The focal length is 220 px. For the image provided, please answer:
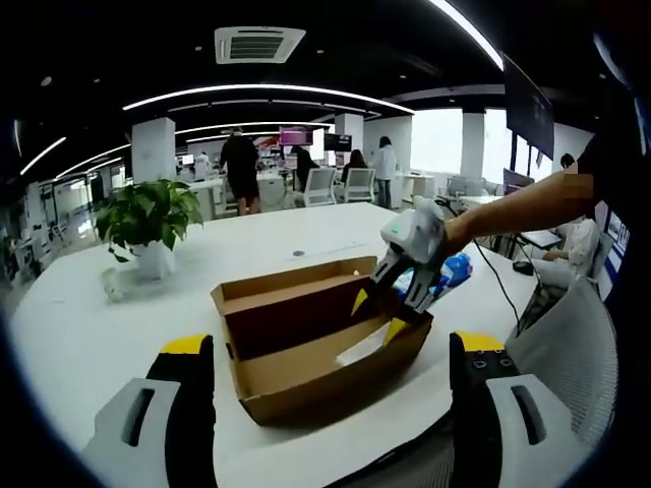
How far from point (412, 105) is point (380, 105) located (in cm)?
126.7

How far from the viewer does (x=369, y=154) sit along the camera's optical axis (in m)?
6.844

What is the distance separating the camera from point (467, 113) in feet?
12.343

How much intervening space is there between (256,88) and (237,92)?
47.9 cm

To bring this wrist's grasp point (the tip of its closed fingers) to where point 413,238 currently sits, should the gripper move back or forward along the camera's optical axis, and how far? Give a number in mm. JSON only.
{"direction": "forward", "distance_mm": 124}

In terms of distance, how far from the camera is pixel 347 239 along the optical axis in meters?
0.822

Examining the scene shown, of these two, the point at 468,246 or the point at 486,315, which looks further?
the point at 468,246

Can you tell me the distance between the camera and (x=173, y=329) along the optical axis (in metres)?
0.335

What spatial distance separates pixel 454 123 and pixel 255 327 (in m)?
5.898

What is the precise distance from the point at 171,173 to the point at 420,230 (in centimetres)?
588.6

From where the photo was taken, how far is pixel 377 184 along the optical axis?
12.695 ft

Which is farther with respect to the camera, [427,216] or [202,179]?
[202,179]

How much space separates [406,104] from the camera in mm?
5064

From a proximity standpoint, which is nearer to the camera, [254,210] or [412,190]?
[254,210]

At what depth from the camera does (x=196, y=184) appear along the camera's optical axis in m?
3.023

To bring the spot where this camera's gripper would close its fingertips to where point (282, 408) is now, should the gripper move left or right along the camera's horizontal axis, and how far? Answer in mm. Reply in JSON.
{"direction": "left", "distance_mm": 58}

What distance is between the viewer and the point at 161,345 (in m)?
0.289

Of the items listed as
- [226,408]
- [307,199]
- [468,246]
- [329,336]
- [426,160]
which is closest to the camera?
[226,408]

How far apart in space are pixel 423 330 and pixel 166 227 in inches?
23.71

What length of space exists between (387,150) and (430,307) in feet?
11.955

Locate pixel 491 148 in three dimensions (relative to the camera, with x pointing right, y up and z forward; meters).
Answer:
(3.616, 2.133, 3.552)

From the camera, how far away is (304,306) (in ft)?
1.156

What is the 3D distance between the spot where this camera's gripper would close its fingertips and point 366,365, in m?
0.162

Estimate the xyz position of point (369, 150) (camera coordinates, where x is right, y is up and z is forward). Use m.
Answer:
(1.263, 3.135, 6.824)

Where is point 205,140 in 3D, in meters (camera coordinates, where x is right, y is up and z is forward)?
(-3.938, 3.167, 5.296)

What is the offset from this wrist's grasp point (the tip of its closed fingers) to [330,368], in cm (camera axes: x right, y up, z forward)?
(-0.2, -15.0, 17.8)

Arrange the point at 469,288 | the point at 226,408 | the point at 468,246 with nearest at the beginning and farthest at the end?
the point at 226,408 → the point at 469,288 → the point at 468,246
